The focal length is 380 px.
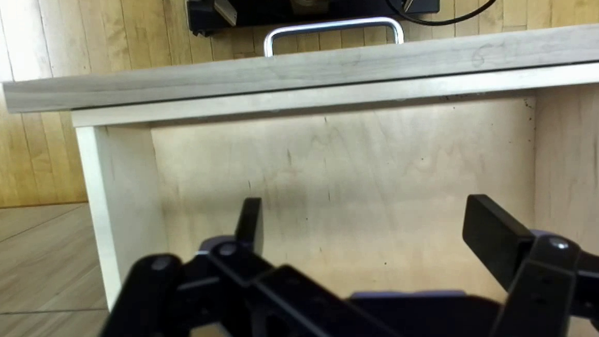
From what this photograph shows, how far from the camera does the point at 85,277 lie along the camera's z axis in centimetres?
51.2

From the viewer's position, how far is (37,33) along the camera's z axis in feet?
3.360

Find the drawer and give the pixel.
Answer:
[352, 157]

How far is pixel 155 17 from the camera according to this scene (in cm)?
100.0

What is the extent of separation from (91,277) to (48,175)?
721mm

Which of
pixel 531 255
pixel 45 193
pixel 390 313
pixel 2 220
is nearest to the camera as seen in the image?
pixel 390 313

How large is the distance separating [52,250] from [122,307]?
66.9 cm

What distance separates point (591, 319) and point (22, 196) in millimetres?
1320

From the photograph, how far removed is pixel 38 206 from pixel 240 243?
122.2 cm

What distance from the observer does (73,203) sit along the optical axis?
1079 mm

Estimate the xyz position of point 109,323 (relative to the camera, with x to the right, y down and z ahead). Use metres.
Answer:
(-0.044, 0.036, 0.086)

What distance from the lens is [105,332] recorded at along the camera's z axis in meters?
0.084

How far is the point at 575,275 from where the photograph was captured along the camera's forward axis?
0.319 ft

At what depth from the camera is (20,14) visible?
3.349 ft

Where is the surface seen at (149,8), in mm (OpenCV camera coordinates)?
(-396, -422, 997)

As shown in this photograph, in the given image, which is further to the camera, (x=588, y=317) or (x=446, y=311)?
(x=588, y=317)

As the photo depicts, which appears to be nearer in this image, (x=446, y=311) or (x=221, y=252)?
(x=446, y=311)

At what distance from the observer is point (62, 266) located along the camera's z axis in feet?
1.832
